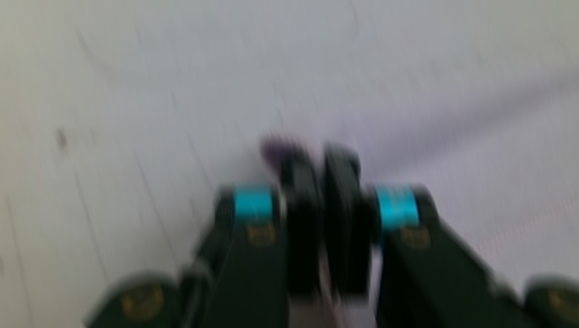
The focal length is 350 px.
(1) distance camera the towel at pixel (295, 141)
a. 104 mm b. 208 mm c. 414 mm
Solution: a
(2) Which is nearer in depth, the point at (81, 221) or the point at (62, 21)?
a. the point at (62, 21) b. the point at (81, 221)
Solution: b
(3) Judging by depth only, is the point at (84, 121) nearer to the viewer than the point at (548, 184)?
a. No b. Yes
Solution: b
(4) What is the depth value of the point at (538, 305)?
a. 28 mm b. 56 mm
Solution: b
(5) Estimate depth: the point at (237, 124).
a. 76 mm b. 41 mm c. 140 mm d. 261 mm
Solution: c
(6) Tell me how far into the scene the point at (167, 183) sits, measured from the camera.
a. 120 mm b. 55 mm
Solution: a
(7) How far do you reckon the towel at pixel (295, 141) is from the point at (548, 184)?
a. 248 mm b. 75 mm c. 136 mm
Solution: c
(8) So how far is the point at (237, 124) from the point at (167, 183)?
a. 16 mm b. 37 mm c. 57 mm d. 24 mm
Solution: b
